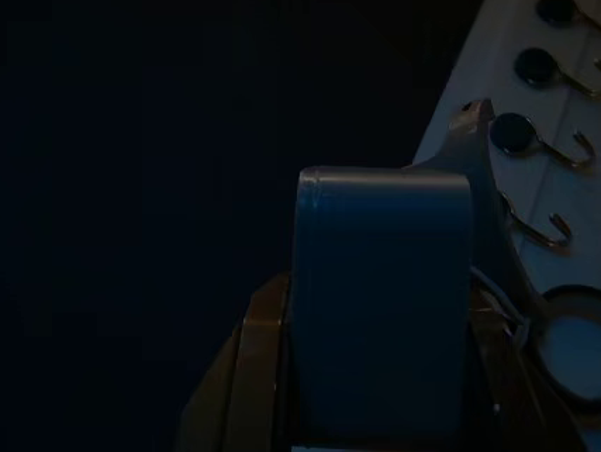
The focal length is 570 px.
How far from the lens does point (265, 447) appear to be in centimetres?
6.6

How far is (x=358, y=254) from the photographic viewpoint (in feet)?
0.258

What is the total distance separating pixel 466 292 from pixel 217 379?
0.036 metres

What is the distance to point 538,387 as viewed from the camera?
7.1 cm

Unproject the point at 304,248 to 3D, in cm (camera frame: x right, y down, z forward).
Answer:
(0.1, 0.3, 7.9)

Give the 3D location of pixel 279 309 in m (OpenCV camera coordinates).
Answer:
(-0.003, 0.013, 0.086)

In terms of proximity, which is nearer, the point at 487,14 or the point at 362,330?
the point at 362,330

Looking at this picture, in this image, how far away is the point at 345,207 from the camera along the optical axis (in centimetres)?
7.9

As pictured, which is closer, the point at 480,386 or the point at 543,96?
the point at 480,386

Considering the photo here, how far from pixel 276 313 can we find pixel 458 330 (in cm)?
2.7

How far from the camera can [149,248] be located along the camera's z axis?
0.234 meters

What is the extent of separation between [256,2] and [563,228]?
0.625 feet

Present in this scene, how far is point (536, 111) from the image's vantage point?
0.252 metres

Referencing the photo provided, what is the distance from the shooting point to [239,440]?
0.067 m

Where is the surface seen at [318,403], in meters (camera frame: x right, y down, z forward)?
(0.003, 0.025, 0.080)

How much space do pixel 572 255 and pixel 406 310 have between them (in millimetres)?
167

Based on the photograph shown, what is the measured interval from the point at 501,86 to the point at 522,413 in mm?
223

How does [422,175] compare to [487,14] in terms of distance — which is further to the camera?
[487,14]

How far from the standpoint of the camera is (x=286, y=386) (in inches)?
2.90

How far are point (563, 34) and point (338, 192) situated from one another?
0.820 feet

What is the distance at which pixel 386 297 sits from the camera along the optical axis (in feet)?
0.258
